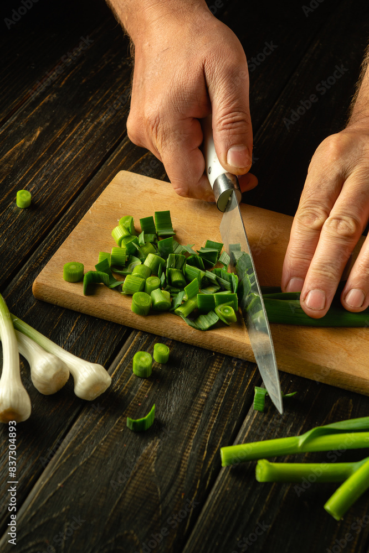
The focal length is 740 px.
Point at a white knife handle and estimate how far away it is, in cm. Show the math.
Location: (216, 169)
Endpoints: (202, 119), (224, 210)
Apparent span = sqrt((224 - 202)^2 + (210 - 119)^2) = 94 px
Real span: about 6.1 cm
Distance from the camera = focal length * real span / apparent span = 740 * 6.1 / 94 = 48.0 cm
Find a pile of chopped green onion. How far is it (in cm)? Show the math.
Location: (168, 274)
Endpoints: (100, 252), (237, 303)
Apparent span = sqrt((237 - 100)^2 + (303 - 252)^2) = 146 px
Real span: about 9.2 cm
Distance from the camera = focal length * real span / apparent span = 740 * 9.2 / 146 = 46.6 cm
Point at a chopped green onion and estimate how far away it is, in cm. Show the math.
Location: (203, 321)
Endpoints: (187, 323), (218, 318)
Apparent span = sqrt((218 - 187)^2 + (323 - 318)^2) = 31 px
Real span: about 1.9 cm
Distance from the camera = focal length * real span / apparent span = 740 * 1.9 / 31 = 45.4 cm
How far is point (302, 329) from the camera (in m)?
0.442
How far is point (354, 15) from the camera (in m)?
0.682
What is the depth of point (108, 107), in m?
0.584
